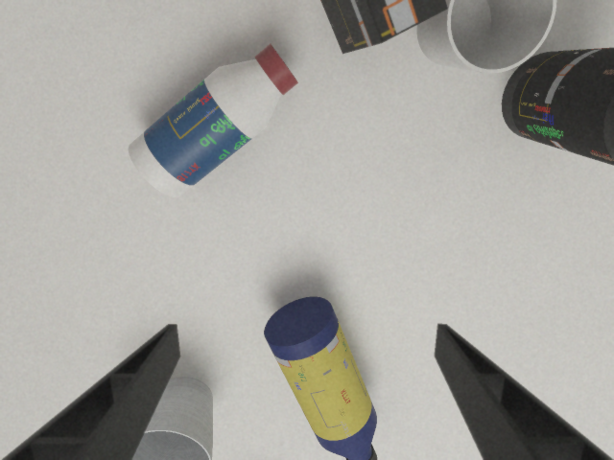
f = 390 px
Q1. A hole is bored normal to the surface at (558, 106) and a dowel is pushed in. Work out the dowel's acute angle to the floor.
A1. around 0 deg

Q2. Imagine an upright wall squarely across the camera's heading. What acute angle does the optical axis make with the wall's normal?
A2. around 67 deg

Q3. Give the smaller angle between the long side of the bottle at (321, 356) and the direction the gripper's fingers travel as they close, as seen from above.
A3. around 70 deg

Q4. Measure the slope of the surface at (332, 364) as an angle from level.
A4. around 33 deg

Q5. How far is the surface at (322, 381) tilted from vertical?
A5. around 81 deg

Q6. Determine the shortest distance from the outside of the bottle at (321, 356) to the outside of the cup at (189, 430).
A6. around 3.2 inches

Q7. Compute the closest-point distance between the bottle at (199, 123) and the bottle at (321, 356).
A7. around 5.2 inches

